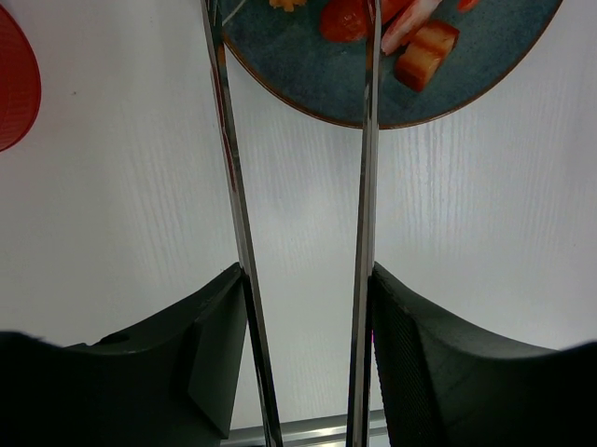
estimated depth of the food near (434, 41) ... 8 in
the blue-grey plate depth value ... 8 in
measured distance the blue-grey plate near (315, 74) to the food near (434, 41) ... 3 in
